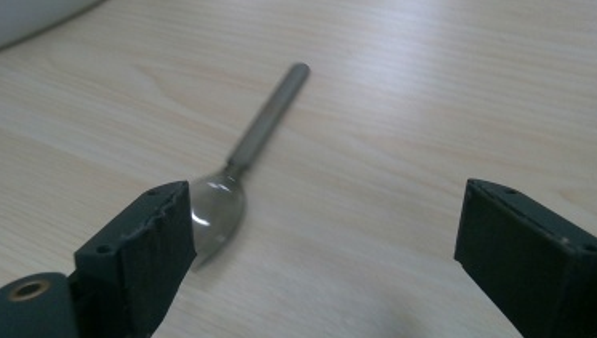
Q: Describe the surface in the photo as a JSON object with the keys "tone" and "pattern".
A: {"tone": "light", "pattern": "wood grain"}
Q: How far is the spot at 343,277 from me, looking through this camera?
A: 134mm
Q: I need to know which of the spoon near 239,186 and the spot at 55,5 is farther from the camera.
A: the spot at 55,5
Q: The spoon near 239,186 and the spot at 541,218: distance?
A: 110mm
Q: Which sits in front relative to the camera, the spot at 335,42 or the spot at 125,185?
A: the spot at 125,185
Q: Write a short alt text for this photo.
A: Grey spoon between dark gripper fingers
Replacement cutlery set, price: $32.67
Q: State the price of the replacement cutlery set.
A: $32.67
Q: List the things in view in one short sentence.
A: A grey spoon, two dark gripper fingers and part of a pale curved object are in view.
